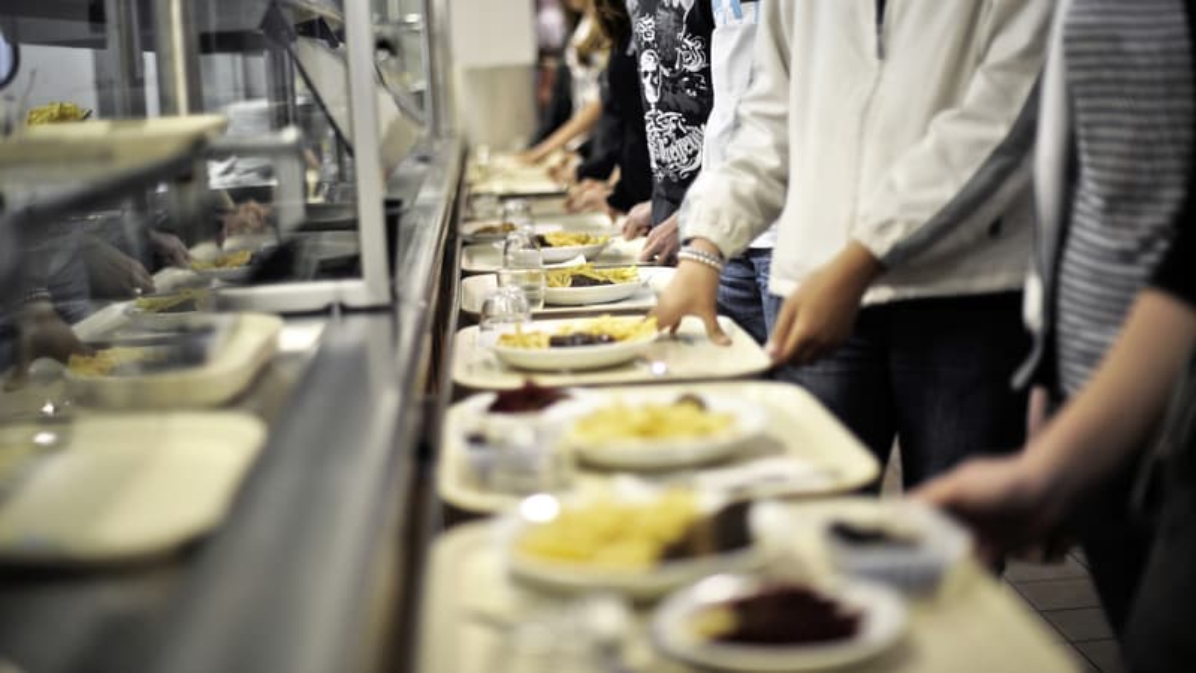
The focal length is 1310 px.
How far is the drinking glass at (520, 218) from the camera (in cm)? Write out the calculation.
Opposite edges: (518, 198), (518, 232)
Actual size ≈ 11.1 cm
Size in the image = 232 − 198 = 34 px
Depth = focal length × actual size ÷ size in the image = 1310 × 11.1 ÷ 34 = 427.7 cm
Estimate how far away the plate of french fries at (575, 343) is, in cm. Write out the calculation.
Opposite edges: (492, 348), (659, 335)
Actual size ≈ 26.6 cm
Size in the image = √((659 − 492)² + (348 − 335)²) = 168 px
Depth = focal length × actual size ÷ size in the image = 1310 × 26.6 ÷ 168 = 207.4 cm
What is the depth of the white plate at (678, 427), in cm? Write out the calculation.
Opposite edges: (567, 442), (766, 423)
Actual size ≈ 22.4 cm
Size in the image = √((766 − 567)² + (442 − 423)²) = 200 px
Depth = focal length × actual size ÷ size in the image = 1310 × 22.4 ÷ 200 = 146.7 cm
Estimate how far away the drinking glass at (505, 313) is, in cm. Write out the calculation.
Opposite edges: (493, 290), (493, 346)
Actual size ≈ 10.1 cm
Size in the image = 346 − 290 = 56 px
Depth = focal length × actual size ÷ size in the image = 1310 × 10.1 ÷ 56 = 236.3 cm
